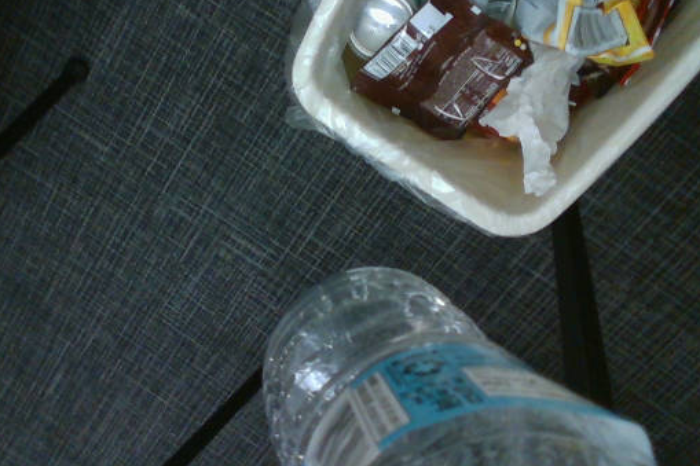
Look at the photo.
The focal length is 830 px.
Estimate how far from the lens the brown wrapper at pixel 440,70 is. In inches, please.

It's about 23.2 inches away.

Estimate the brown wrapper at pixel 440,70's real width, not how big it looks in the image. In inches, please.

Around 3.6 inches across.

